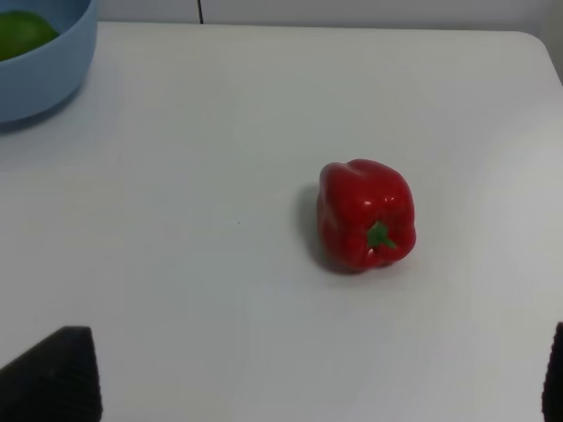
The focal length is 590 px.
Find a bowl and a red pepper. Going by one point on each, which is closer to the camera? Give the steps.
Bowl: pixel (37, 79), depth ≈ 48.5 cm
Red pepper: pixel (366, 209), depth ≈ 41.9 cm
Compare the depths: 41.9 < 48.5
Closer to the camera: red pepper
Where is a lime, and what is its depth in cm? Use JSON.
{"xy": [24, 30], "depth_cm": 51.8}
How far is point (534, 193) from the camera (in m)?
0.507
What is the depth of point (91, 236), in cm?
47.0
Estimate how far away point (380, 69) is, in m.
0.612
